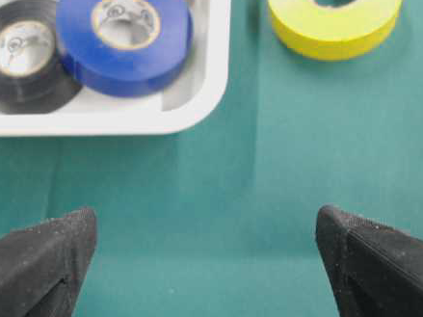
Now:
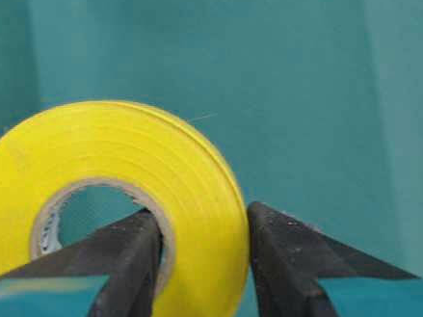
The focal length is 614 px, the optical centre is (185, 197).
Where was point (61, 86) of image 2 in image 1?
out of view
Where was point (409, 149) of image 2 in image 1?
out of view
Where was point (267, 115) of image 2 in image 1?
out of view
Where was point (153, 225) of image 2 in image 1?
on the gripper
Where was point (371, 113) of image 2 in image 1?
out of view
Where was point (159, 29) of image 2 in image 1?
out of view
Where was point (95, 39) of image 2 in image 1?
out of view
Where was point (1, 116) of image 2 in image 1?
out of view
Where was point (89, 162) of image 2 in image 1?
out of view
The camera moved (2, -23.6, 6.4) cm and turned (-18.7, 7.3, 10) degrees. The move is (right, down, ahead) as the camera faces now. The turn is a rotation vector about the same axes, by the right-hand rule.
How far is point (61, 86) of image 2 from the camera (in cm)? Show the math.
Same point in image 1: out of view, so can't triangulate
Depth by eye ≈ 24.6 cm
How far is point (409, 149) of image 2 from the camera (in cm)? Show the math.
Same point in image 1: out of view, so can't triangulate
Depth by eye ≈ 23.8 cm
